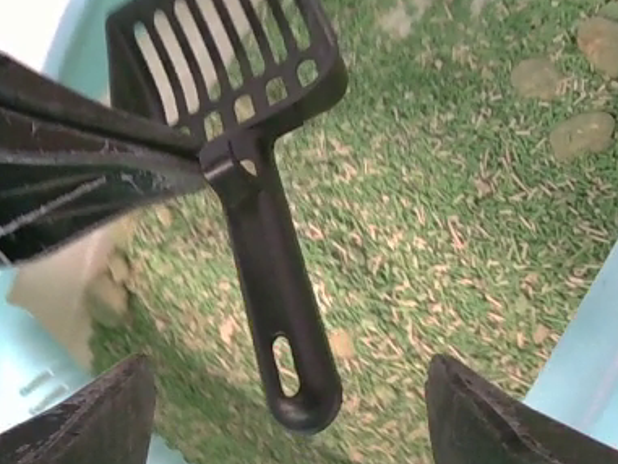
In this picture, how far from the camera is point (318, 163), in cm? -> 39 centimeters.
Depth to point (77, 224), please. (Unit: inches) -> 9 inches.
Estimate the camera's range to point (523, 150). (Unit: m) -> 0.35 meters.
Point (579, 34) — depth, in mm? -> 361 millimeters.
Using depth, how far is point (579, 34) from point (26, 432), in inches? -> 14 inches.
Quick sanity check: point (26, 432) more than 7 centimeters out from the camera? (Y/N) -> Y.
